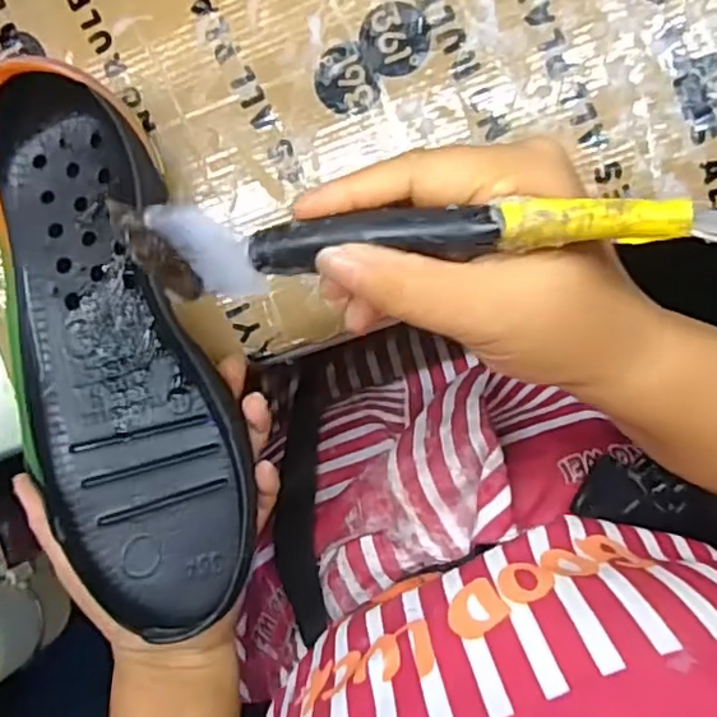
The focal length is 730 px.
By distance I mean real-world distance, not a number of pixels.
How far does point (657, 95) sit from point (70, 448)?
0.33m

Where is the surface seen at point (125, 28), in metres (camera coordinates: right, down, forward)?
(-0.118, -0.167, 0.370)

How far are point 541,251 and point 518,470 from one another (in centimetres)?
18.6

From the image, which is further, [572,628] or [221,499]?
[221,499]

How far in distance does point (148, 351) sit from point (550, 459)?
0.672 ft

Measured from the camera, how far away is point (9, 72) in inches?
12.88

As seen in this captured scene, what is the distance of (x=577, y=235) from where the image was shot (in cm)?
20.4

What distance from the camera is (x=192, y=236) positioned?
0.25 meters

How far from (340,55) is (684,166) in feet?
0.56

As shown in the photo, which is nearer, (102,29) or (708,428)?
(708,428)

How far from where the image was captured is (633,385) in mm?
242

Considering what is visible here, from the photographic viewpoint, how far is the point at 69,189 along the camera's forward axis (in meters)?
0.36

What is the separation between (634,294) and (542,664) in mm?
117

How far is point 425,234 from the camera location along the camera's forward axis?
0.22m

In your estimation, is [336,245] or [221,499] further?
[221,499]

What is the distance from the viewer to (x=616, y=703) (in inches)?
7.59

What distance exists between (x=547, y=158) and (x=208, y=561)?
0.713ft

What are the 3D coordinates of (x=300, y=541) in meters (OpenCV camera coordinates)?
(-0.032, 0.100, 0.395)

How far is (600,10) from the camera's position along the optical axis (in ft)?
1.13

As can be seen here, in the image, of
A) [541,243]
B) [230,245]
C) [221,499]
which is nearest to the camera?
[541,243]

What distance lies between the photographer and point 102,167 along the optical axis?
354 millimetres

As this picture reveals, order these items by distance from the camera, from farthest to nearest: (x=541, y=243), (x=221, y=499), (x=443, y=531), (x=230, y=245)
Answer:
(x=443, y=531)
(x=221, y=499)
(x=230, y=245)
(x=541, y=243)

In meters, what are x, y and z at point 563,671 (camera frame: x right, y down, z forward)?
(0.057, 0.088, 0.205)
